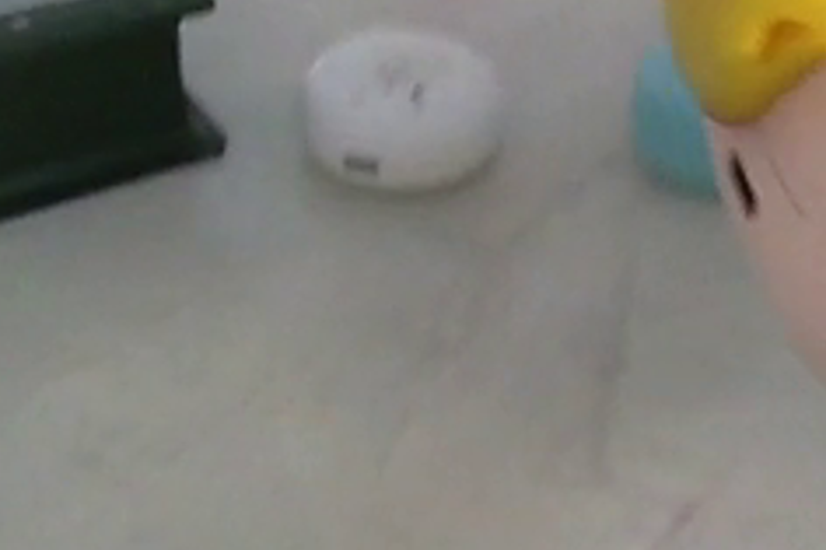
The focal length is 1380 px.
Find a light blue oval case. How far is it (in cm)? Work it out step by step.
Pixel: (673, 155)
Edge pixels: (651, 52), (682, 192)
Apparent span = sqrt((682 - 651)^2 + (192 - 52)^2) = 143 px
Real span ≈ 3.6 cm
Distance = focal length * real span / apparent span = 1380 * 3.6 / 143 = 34.7 cm
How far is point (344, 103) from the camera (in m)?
0.315
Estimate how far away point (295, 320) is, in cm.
28.7
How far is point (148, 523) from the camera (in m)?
0.244
